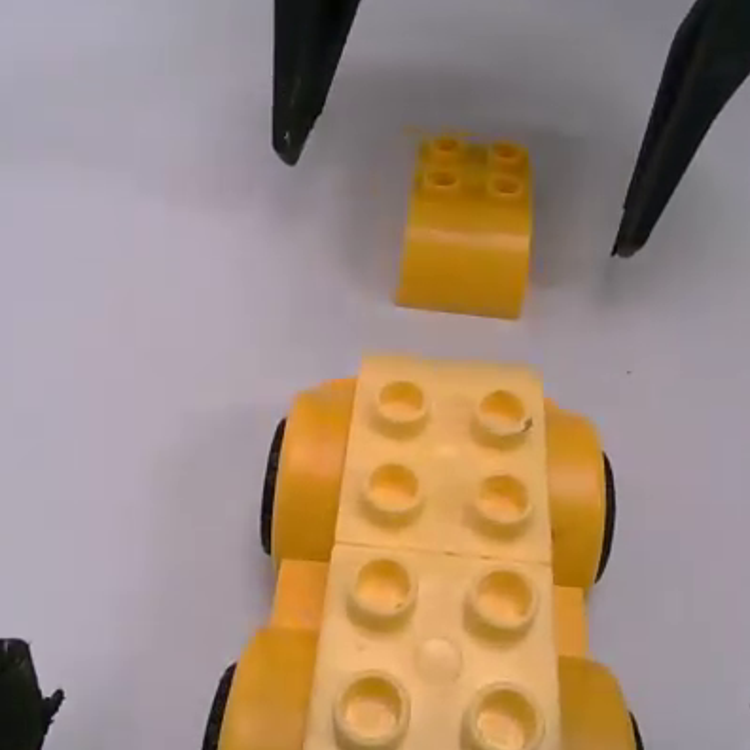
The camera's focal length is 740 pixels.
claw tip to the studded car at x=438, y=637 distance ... 0.009 meters
